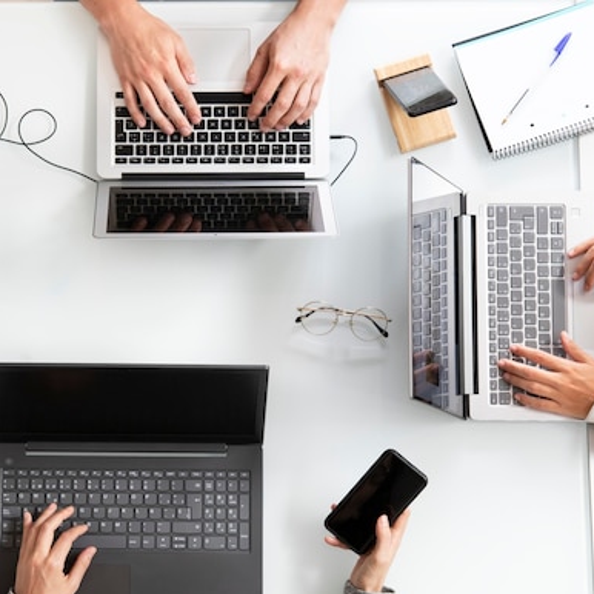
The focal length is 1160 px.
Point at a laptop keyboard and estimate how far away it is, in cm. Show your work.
Position in the image: (136, 508)
Edge pixels: (0, 502), (246, 514)
Apparent span = √((246 - 0)² + (514 - 502)²) = 246 px
Real span ≈ 32.6 cm
Distance from the camera = focal length × real span / apparent span = 1160 × 32.6 / 246 = 153.7 cm
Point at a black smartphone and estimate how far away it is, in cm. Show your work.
Position in the image: (376, 500)
Edge pixels: (339, 539), (411, 463)
Apparent span = √((411 - 339)² + (539 - 463)²) = 105 px
Real span ≈ 13.5 cm
Distance from the camera = focal length × real span / apparent span = 1160 × 13.5 / 105 = 149.1 cm
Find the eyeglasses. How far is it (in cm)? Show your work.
Position in the image: (356, 320)
Edge pixels: (297, 316), (388, 325)
Apparent span = √((388 - 297)² + (325 - 316)²) = 91 px
Real span ≈ 12.3 cm
Distance from the camera = focal length × real span / apparent span = 1160 × 12.3 / 91 = 156.8 cm
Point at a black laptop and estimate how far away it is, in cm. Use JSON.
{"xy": [134, 487], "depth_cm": 153.3}
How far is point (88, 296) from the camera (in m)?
1.569
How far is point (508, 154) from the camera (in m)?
1.565
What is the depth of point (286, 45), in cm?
151.7
